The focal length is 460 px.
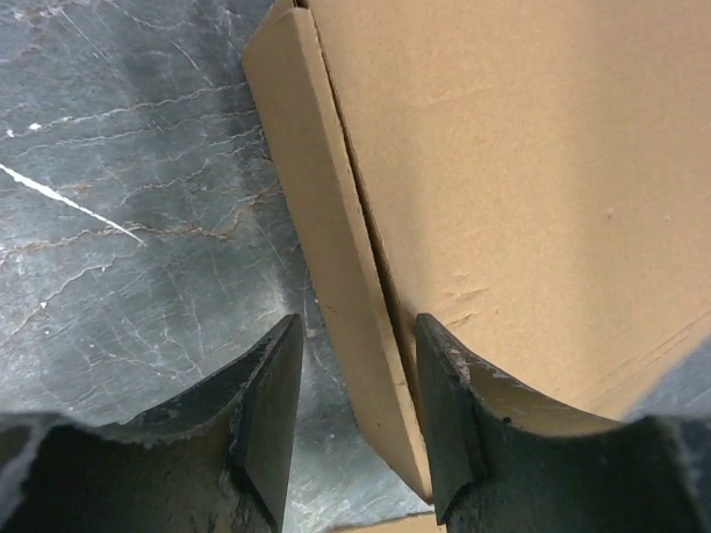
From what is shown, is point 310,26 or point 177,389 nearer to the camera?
point 310,26

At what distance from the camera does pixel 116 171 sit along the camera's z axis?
162 mm

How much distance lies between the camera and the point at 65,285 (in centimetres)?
16.1

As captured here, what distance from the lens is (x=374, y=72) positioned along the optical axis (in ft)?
0.429

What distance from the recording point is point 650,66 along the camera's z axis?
0.184m

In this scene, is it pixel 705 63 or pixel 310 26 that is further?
pixel 705 63

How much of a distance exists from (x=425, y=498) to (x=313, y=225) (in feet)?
0.360

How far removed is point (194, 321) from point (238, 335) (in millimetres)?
19

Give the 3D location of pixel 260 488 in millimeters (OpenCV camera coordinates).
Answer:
(-18, 43, 88)

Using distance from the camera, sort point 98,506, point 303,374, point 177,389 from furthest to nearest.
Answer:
1. point 303,374
2. point 177,389
3. point 98,506

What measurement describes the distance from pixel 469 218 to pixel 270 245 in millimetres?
85

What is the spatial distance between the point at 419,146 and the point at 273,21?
0.057 meters

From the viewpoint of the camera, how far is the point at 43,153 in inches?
5.94

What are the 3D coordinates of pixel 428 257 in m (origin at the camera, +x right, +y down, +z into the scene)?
(0.024, -0.003, 0.147)

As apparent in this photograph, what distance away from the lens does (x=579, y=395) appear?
190mm

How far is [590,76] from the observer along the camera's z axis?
16.9 cm

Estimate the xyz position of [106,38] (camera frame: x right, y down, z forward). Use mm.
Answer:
(-85, -77, 153)

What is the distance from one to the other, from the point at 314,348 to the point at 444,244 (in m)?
0.090

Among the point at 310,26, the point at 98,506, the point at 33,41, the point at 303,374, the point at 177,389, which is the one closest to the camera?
the point at 98,506

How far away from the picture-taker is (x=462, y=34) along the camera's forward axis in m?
0.143

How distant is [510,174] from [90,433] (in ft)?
0.487

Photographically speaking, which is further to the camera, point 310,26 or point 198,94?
point 198,94

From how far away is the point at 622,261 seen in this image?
0.189 m
